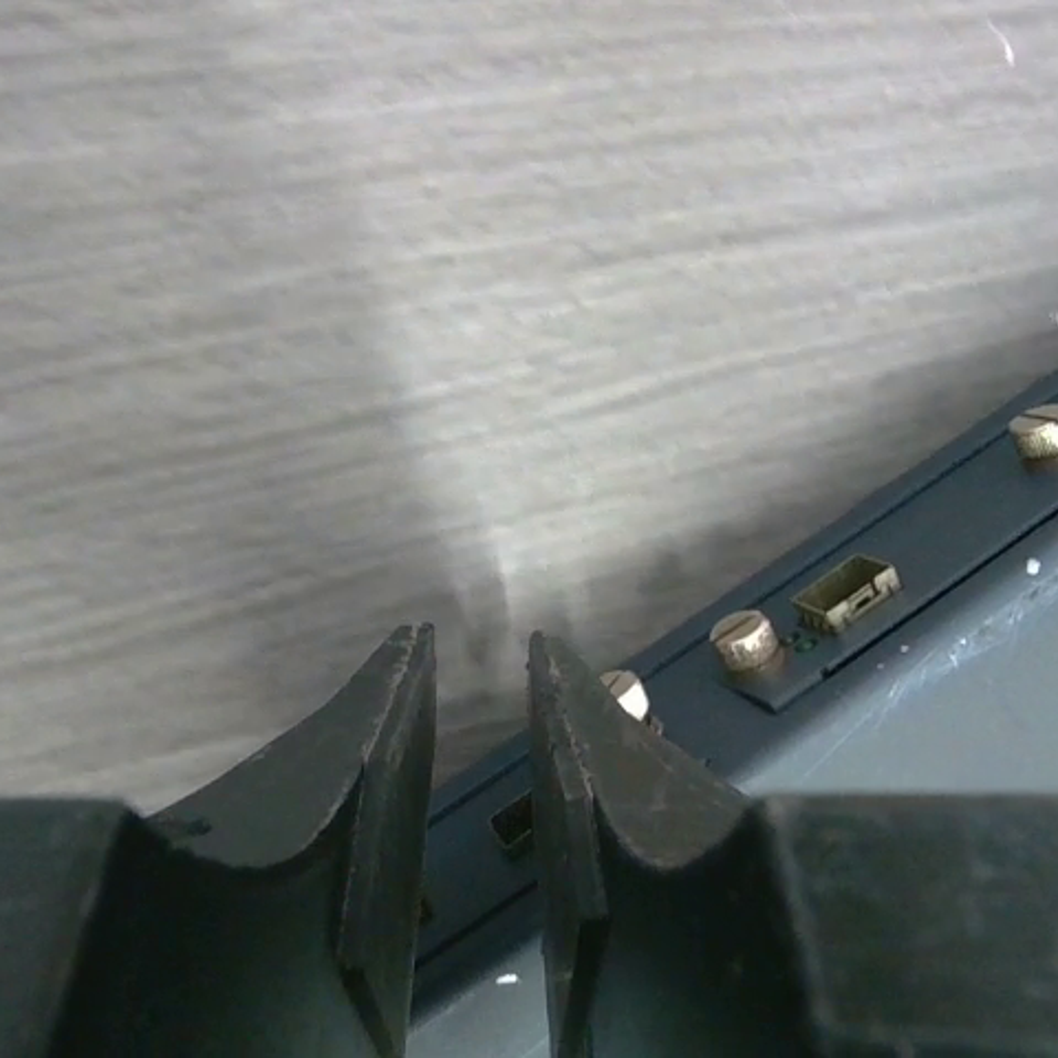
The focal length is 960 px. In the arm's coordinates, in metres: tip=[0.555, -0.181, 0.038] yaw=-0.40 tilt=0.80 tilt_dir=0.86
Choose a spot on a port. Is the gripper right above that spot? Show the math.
Port: pixel (847, 594)
Spot straight below the gripper: (452, 629)
Error right in the picture ≈ 0.060 m
Error up in the picture ≈ 0.008 m
Picture right, in the arm's axes = (cos(yaw), sin(yaw)) = (cos(-0.40), sin(-0.40)) = (0.921, -0.389)
Picture up, in the arm's axes = (-sin(yaw), cos(yaw)) = (0.389, 0.921)
Move = error right × picture right + error up × picture up = 0.060 × (0.921, -0.389) + 0.008 × (0.389, 0.921) = (0.058, -0.016) m
Target = tip + move = (0.555, -0.181) + (0.058, -0.016) = (0.613, -0.197) m
Length of the move = √(0.058² + (-0.016)²) = 0.060 m
Lined up (within 0.02 m)? 0.060 ≥ 0.02, so no
